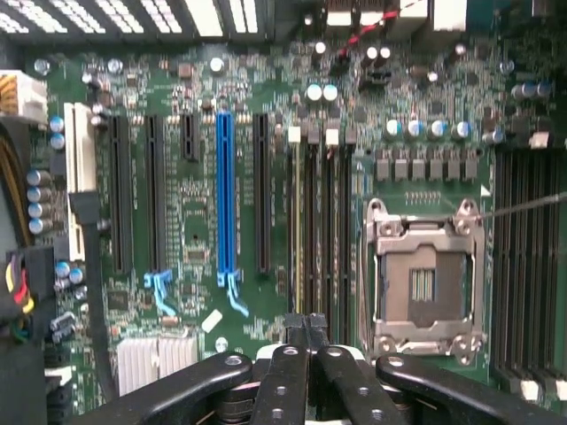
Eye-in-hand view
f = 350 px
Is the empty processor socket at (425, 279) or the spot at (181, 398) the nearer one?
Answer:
the spot at (181, 398)
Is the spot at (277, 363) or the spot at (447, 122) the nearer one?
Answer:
the spot at (277, 363)
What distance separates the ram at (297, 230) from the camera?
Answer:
20.7 cm
